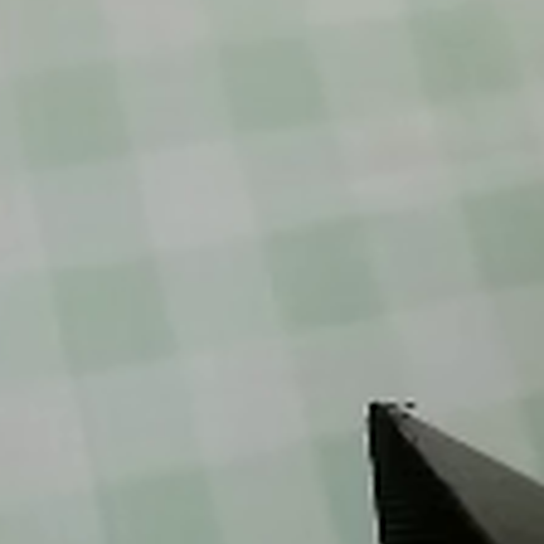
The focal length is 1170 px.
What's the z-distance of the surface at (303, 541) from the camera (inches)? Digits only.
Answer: 15.7
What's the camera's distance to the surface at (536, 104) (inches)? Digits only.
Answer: 18.0
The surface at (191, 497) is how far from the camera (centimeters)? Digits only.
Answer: 39.5
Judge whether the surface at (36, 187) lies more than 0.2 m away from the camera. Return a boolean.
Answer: true
